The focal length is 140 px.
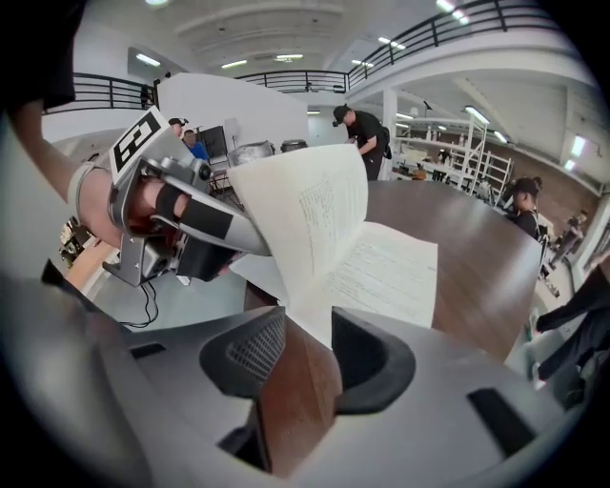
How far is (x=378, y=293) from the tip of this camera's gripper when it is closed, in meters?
0.132

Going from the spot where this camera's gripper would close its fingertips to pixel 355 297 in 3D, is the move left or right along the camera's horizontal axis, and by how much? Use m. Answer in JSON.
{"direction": "right", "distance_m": 0.072}

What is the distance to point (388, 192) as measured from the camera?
1.877 ft

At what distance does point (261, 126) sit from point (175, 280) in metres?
3.722

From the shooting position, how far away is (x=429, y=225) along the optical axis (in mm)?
351

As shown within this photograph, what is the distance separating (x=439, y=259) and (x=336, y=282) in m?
0.251

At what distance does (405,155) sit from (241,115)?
12.935 ft

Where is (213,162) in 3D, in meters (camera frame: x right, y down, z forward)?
(-2.363, -1.889, 2.968)

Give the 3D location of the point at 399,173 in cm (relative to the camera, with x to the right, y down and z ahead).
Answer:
(216.3, -149.7, 285.5)

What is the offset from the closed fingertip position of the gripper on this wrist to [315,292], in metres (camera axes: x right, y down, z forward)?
(0.018, 0.022, 0.084)

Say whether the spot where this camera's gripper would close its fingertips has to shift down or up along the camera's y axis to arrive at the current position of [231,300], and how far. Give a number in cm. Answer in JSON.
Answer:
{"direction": "down", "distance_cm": 48.4}

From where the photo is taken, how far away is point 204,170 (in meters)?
0.131

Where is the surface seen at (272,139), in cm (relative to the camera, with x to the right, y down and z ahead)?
(-91.2, -254.2, 323.0)

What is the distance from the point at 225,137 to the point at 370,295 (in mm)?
4180

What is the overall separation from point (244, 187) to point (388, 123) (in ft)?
13.271

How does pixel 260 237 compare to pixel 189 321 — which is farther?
pixel 189 321

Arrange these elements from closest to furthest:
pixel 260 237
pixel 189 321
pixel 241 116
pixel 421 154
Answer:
pixel 260 237
pixel 189 321
pixel 421 154
pixel 241 116

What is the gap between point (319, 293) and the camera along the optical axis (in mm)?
189

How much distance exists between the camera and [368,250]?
0.812ft

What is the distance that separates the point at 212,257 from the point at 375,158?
2.119 metres

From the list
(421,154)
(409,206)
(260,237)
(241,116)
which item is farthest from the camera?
(241,116)

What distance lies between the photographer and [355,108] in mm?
3841

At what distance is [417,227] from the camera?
34.7 cm

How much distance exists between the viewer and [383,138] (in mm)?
1503

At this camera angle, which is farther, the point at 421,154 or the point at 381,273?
the point at 421,154

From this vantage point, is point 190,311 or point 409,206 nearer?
point 409,206

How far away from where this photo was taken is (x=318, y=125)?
4.871 meters
